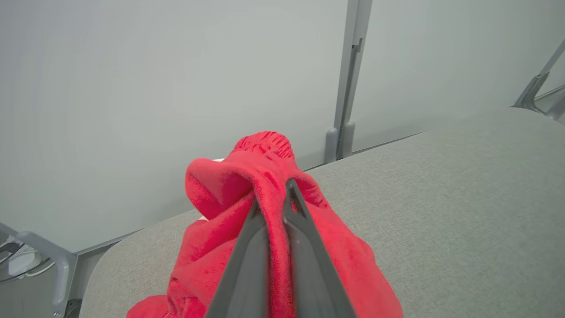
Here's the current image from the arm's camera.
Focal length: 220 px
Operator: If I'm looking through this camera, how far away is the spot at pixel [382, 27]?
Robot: About 589 millimeters from the camera.
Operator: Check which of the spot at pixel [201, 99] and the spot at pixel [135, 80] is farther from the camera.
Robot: Looks like the spot at pixel [201, 99].
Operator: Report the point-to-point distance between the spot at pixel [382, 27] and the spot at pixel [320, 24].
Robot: About 196 millimeters apart.
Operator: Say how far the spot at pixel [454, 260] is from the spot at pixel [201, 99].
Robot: About 565 millimeters, straight-line.
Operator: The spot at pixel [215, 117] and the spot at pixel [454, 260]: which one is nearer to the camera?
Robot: The spot at pixel [454, 260] is nearer the lens.
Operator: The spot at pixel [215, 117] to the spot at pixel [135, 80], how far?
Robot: I get 180 millimeters.
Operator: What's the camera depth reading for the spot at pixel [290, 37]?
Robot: I'd estimate 509 millimeters.
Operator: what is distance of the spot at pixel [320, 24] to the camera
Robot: It's about 519 millimeters away.
